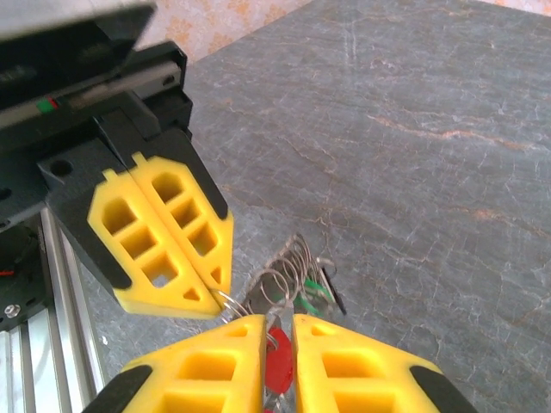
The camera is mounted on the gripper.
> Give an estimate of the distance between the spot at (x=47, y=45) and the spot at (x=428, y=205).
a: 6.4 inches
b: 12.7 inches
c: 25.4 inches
b
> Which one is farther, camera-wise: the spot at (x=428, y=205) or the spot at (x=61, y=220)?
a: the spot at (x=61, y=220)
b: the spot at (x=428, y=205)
b
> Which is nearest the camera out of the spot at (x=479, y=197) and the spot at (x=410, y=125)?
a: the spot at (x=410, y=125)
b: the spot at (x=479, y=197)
b
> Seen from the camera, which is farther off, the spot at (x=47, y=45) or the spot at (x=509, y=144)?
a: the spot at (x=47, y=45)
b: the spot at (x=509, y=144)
b
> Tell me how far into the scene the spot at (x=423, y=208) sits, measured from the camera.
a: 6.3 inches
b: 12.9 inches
b
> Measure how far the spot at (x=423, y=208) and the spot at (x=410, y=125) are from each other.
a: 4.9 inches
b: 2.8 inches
a
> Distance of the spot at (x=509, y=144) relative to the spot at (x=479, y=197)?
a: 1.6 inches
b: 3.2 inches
b
